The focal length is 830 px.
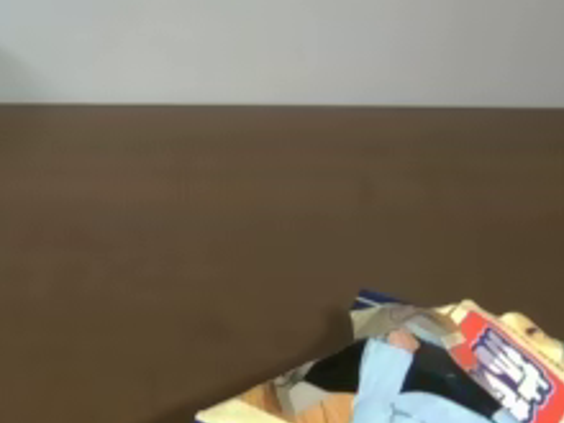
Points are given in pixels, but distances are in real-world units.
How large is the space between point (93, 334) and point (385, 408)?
0.210 metres

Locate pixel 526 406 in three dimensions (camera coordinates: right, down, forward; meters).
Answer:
(0.074, 0.061, 0.286)

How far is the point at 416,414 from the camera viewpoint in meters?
0.207

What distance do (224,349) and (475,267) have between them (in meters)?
0.146

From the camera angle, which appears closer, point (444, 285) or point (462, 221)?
point (444, 285)

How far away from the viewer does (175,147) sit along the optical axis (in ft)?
1.841

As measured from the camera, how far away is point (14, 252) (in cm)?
44.1

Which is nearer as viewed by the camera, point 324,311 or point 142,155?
point 324,311

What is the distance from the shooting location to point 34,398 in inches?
13.63

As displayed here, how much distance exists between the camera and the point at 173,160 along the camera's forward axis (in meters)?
0.546

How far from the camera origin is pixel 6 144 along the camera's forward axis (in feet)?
1.817

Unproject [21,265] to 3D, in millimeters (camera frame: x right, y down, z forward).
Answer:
(-139, 29, 432)

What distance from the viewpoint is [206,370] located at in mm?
372

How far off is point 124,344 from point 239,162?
0.638 feet

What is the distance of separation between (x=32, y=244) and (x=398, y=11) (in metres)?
0.306

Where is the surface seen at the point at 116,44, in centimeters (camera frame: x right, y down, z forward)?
(-12.1, -12.3, 60.1)

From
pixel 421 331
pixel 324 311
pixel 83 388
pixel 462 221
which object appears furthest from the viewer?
pixel 462 221

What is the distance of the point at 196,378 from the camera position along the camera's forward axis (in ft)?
1.206

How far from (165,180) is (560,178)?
237 millimetres

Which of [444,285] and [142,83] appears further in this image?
[142,83]

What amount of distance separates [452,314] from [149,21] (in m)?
0.373

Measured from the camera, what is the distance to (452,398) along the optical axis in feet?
0.690

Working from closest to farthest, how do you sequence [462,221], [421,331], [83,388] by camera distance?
[421,331] → [83,388] → [462,221]
